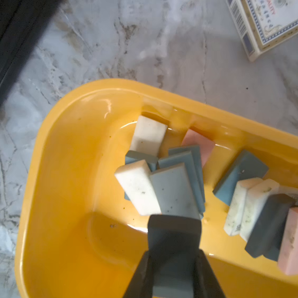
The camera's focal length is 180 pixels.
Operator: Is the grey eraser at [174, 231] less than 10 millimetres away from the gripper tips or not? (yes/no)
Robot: No
